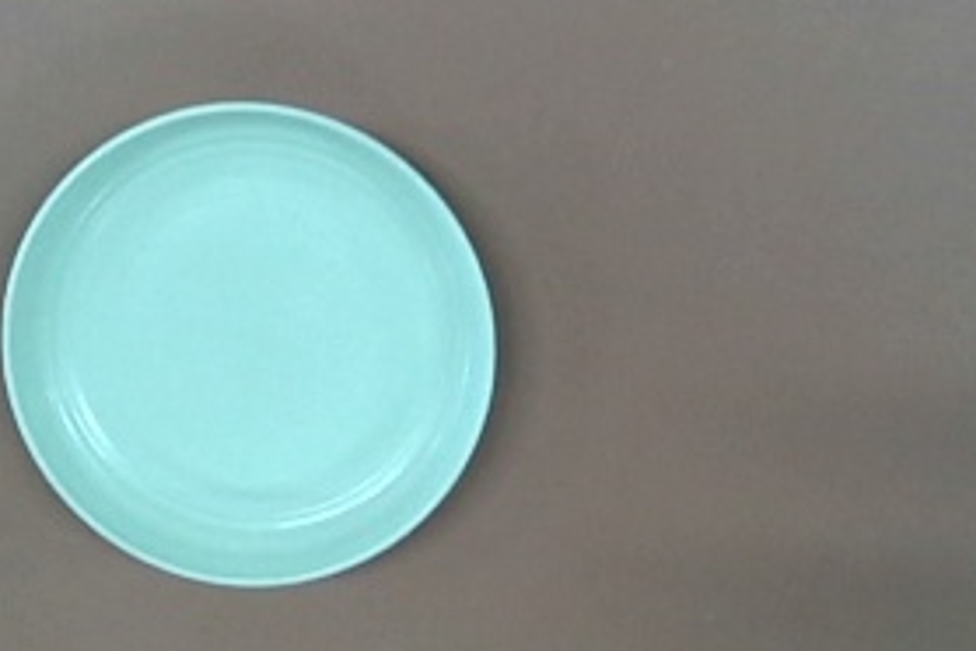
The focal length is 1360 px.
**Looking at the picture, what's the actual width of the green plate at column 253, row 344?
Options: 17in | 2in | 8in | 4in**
8in

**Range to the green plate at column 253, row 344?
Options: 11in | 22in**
22in

